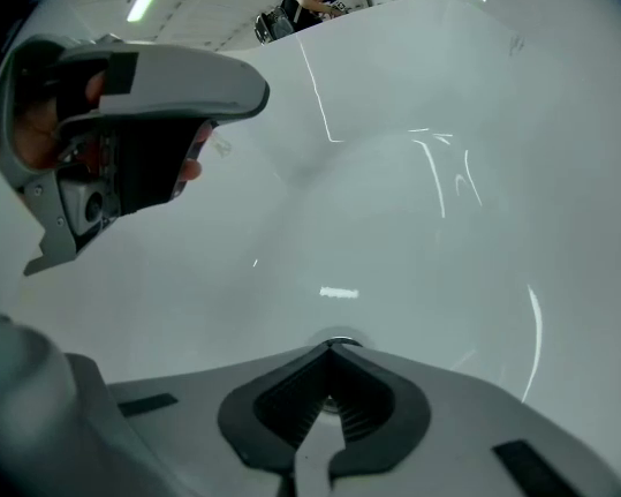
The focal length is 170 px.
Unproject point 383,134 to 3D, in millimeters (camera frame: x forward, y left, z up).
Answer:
(503, -234, 392)

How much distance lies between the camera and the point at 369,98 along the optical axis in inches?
19.29

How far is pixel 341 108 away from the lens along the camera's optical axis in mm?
521

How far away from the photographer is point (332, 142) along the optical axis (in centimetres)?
54.0

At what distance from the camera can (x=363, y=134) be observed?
52.7 centimetres

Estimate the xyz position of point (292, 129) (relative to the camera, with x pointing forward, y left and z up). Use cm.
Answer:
(48.0, 6.3, 35.9)

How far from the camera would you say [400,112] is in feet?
1.480

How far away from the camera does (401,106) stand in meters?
0.440

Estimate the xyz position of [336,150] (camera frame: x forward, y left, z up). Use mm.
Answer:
(515, -78, 314)

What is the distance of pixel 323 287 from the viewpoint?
0.323 metres

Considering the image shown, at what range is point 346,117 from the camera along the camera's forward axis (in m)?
0.528

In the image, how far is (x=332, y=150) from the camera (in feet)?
1.713
